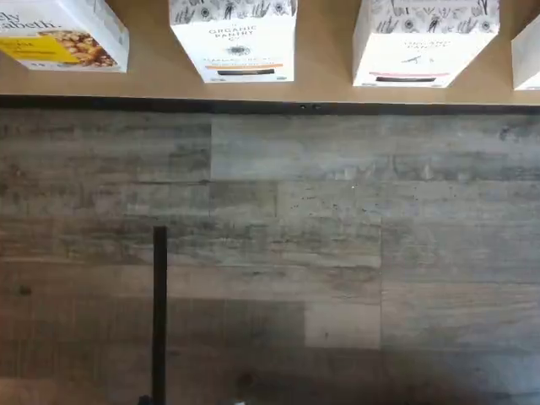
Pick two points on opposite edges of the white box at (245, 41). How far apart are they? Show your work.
True size ≈ 12.0 cm
Edges: (180, 41), (294, 41)
Size in pixels = 294 - 180 = 114 px
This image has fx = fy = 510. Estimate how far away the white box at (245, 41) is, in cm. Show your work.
Distance from the camera = focal length × true size / size in pixels = 510 × 12.0 / 114 = 53.7 cm
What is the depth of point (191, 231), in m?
0.738
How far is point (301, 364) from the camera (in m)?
0.717
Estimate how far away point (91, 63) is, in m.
0.648
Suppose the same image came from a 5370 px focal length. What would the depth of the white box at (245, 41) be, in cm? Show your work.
Distance from the camera = focal length × true size / size in pixels = 5370 × 12.0 / 114 = 565.3 cm
